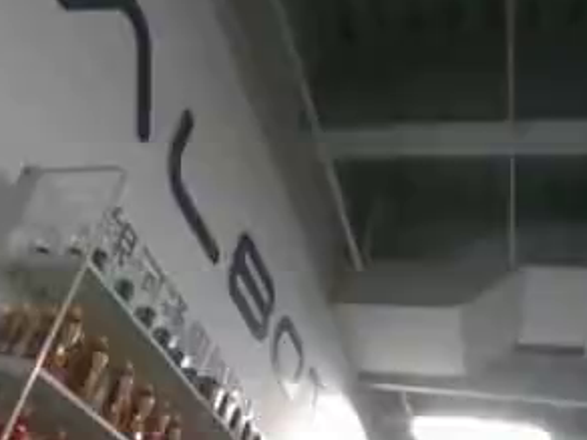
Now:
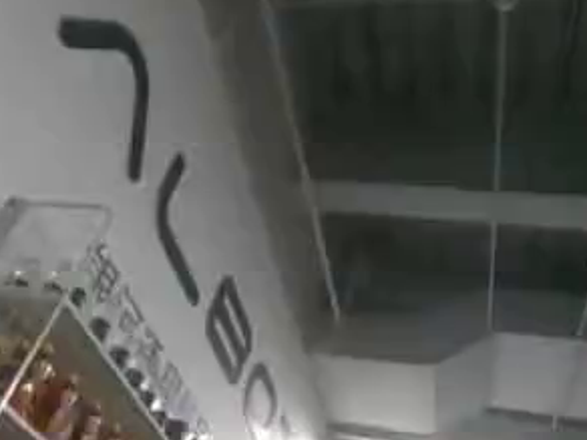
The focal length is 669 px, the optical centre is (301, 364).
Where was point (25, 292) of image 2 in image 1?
[47, 259]
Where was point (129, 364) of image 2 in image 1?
[156, 324]
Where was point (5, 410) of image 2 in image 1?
[39, 375]
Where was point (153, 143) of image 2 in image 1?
[160, 101]
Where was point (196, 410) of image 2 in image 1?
[225, 367]
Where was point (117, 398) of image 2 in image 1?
[147, 358]
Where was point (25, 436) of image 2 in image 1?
[61, 399]
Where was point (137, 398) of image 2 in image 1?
[167, 357]
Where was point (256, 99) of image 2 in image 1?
[259, 47]
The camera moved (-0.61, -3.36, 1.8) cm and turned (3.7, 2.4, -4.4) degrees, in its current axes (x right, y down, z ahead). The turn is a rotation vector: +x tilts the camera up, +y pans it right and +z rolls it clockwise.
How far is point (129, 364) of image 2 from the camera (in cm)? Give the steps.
Match in image 1: (156, 324)
Lens distortion: small
Corrected for the turn = (156, 324) rotated by (-3.7, -2.4, 4.4) degrees = (129, 355)
Disparity in y = 355 − 364 = -9 px, too small to triangulate
Depth by eye ≈ 208.8 cm
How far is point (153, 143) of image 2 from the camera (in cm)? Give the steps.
Match in image 1: (160, 101)
Lens distortion: small
Corrected for the turn = (160, 101) rotated by (-3.7, -2.4, 4.4) degrees = (153, 137)
Disparity in y = 137 − 143 = -6 px, too small to triangulate
Depth by eye ≈ 274.6 cm
